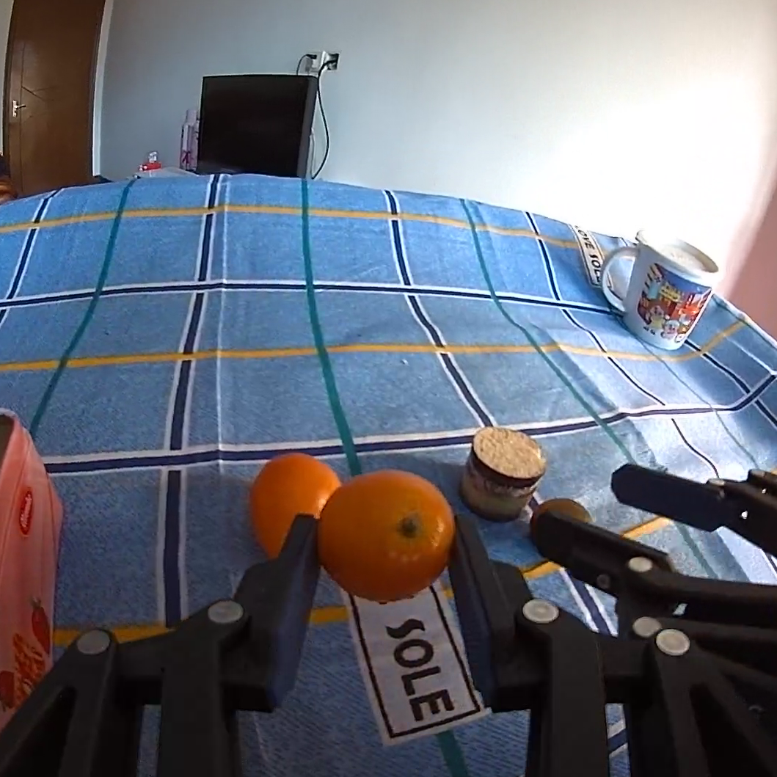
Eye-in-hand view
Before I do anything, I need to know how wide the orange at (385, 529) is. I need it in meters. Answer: 0.032
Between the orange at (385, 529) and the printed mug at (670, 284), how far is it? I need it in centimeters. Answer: 38.3
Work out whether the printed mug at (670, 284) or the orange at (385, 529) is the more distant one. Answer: printed mug
